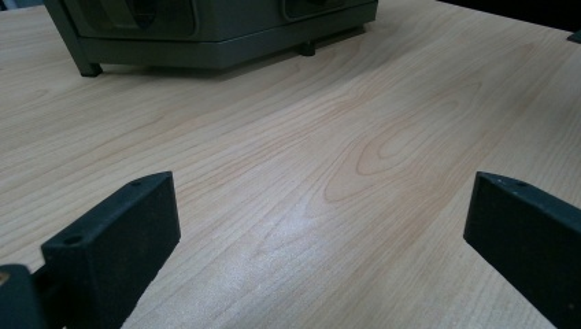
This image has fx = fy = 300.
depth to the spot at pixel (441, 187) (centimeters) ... 12.8
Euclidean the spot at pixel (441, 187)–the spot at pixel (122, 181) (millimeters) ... 136
